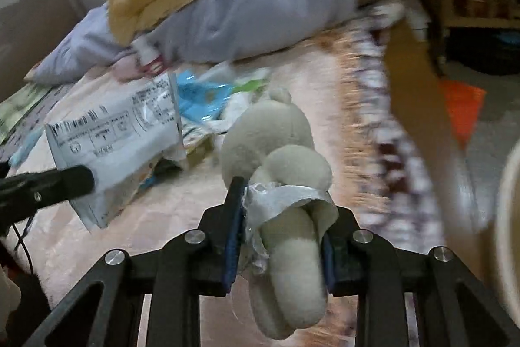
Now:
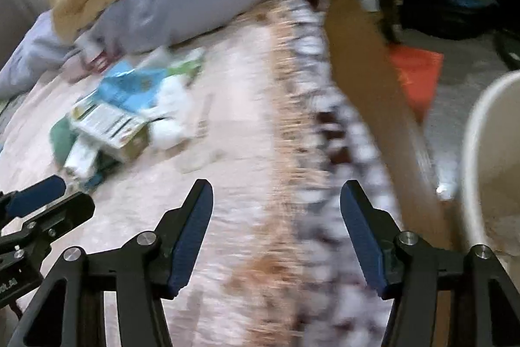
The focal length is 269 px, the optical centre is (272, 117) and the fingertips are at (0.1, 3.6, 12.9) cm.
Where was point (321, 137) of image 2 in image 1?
[382, 166]
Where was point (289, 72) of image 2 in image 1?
[355, 103]
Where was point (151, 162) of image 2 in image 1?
[211, 172]
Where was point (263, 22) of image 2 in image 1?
[328, 50]
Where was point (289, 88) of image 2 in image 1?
[354, 119]
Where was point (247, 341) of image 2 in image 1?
[298, 343]
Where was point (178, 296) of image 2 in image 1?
[230, 293]
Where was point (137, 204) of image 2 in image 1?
[196, 210]
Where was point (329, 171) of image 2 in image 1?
[387, 197]
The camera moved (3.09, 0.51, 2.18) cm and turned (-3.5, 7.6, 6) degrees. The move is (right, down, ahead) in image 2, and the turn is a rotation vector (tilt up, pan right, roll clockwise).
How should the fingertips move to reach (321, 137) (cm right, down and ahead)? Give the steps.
Same point in image 1: (382, 166)
Lens distortion: too large to triangulate
Depth by eye ≈ 21.3 cm
Right of the camera = (x − centre x) × depth / focal length = (321 − 272) × 21.3 / 269 = 3.9 cm
Down from the camera = (y − centre y) × depth / focal length = (137 − 117) × 21.3 / 269 = 1.6 cm
Offset = (right, down, depth) − fingertips = (3.9, 1.6, 21.3) − (0.1, 3.6, 12.9) = (3.8, -2.0, 8.4) cm
Is that point where the fingertips would close? no
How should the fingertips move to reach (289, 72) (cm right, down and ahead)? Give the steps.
Same point in image 1: (355, 103)
Lens distortion: too large to triangulate
Depth by eye ≈ 25.9 cm
Right of the camera = (x − centre x) × depth / focal length = (289 − 272) × 25.9 / 269 = 1.6 cm
Down from the camera = (y − centre y) × depth / focal length = (72 − 117) × 25.9 / 269 = -4.3 cm
Offset = (right, down, depth) − fingertips = (1.6, -4.3, 25.9) − (0.1, 3.6, 12.9) = (1.5, -7.9, 13.0) cm
Is that point where the fingertips would close? no
